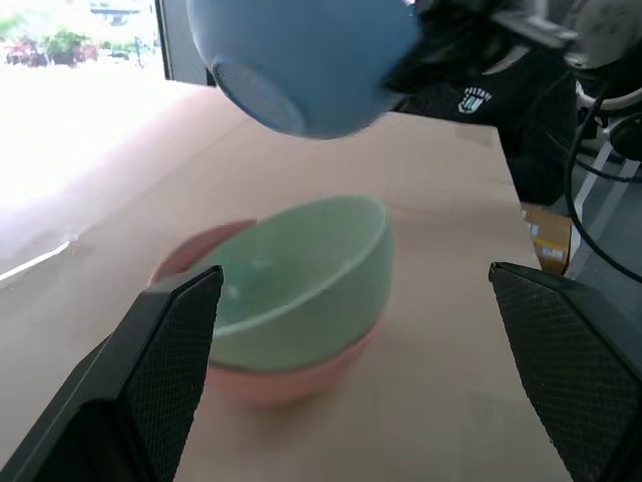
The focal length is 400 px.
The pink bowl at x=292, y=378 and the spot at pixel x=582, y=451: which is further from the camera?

The pink bowl at x=292, y=378.

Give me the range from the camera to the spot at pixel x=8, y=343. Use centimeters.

24.7 centimeters.

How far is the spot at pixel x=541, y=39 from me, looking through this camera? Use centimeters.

22.7 centimeters.

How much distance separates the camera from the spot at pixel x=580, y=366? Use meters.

0.068 meters.

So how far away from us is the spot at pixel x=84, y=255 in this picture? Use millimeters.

322 millimeters.

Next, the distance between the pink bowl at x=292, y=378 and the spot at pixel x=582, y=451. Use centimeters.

12.6 centimeters.

